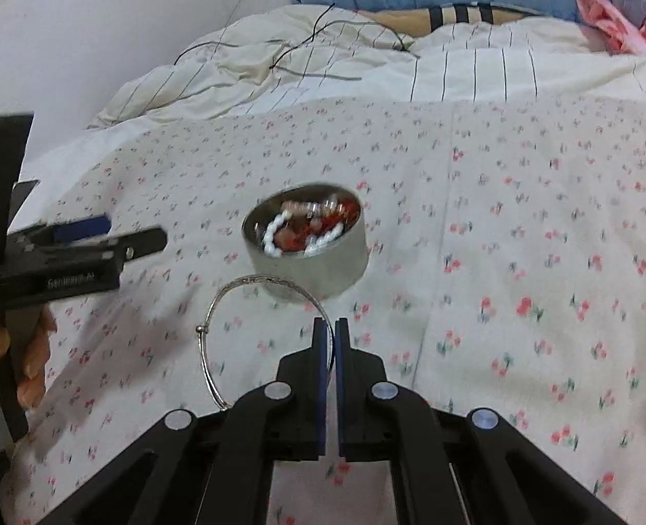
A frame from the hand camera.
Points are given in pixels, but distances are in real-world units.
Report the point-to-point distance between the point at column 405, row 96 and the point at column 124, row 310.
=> 51.8 cm
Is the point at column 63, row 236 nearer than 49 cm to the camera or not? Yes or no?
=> yes
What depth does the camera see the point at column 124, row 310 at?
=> 28.1 cm
